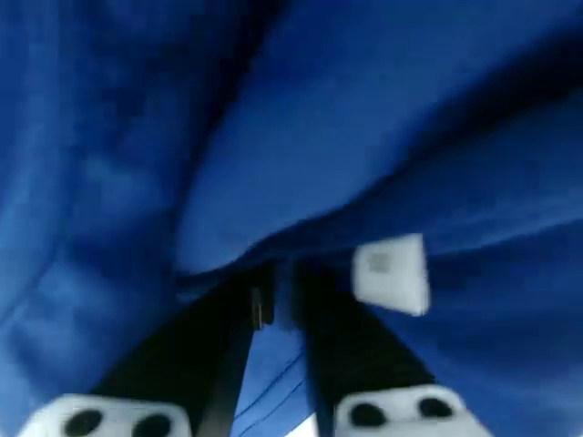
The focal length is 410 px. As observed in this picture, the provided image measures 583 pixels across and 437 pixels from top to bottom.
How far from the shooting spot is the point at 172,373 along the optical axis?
0.086m

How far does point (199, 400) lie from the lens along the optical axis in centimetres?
8.1

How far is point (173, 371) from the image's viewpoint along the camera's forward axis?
0.086 m

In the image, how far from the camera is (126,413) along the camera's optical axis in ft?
0.238

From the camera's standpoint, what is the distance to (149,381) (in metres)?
0.084

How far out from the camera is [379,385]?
84 mm

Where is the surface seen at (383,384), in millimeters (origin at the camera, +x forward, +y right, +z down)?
(84, 19, 34)

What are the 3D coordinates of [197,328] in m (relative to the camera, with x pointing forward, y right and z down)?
(0.099, -0.023, 0.026)

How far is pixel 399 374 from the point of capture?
0.087 m

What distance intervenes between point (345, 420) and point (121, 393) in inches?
1.70

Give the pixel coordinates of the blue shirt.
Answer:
[382, 136]

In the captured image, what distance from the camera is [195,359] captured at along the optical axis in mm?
90

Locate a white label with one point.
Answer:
(391,273)
